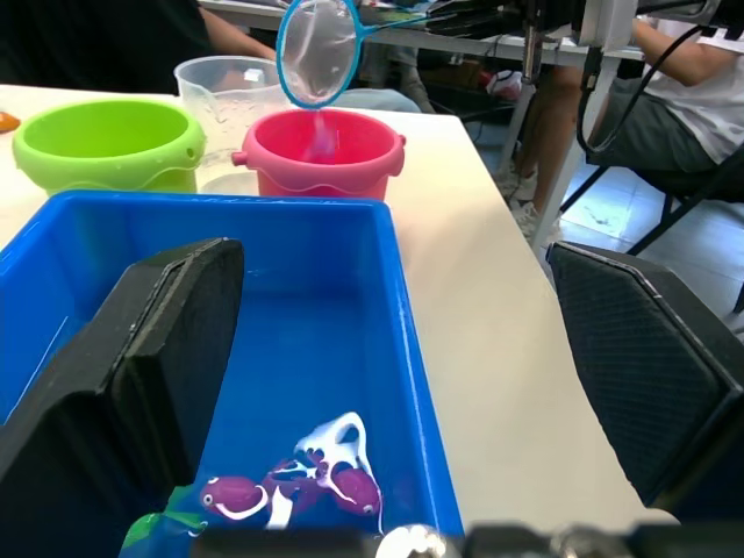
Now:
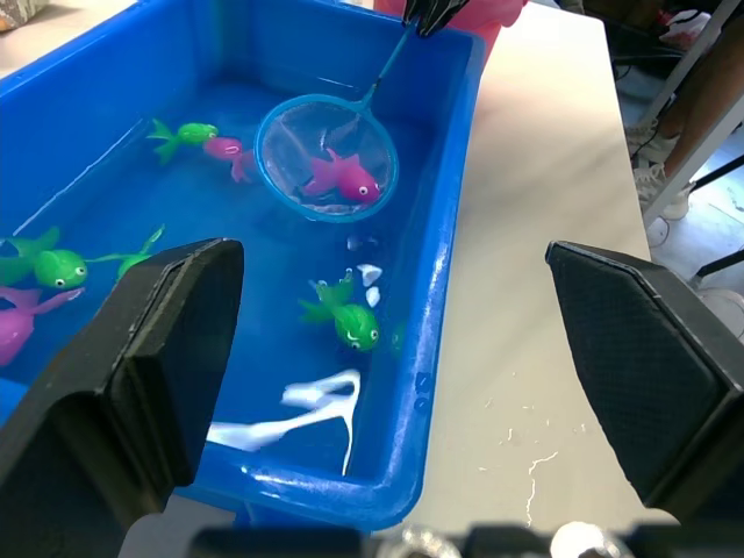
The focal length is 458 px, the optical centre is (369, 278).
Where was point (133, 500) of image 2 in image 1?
on the gripper
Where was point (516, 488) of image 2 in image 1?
out of view
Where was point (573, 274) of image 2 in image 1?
on the gripper
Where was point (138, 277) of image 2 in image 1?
on the gripper
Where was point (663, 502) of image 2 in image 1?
on the gripper
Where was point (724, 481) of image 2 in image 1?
on the gripper
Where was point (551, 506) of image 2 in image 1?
out of view
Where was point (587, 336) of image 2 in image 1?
on the gripper
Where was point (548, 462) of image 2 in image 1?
out of view
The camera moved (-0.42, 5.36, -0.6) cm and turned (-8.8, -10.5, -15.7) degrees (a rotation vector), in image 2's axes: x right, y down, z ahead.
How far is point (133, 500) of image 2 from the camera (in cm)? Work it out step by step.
In image 1: it moves with the camera, so can't triangulate
Depth by eye ≈ 6.3 cm
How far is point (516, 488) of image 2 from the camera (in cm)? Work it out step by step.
In image 1: out of view, so can't triangulate
Depth by eye ≈ 18.2 cm
